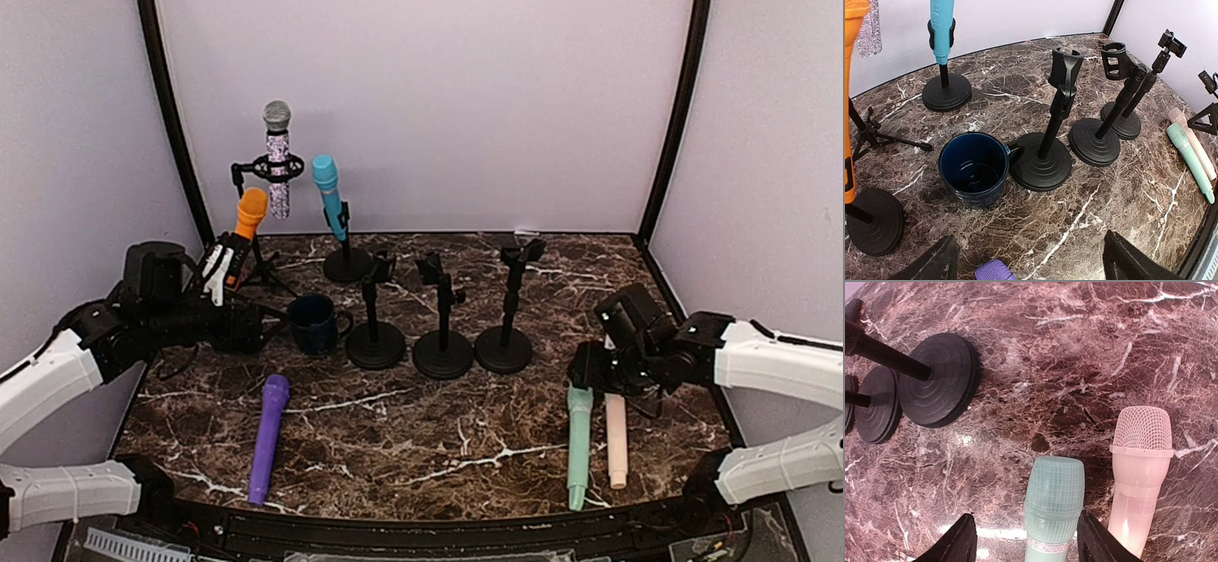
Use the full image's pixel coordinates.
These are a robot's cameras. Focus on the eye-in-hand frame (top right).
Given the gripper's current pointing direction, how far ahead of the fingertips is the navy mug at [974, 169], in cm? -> 19.6
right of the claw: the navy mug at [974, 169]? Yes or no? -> no
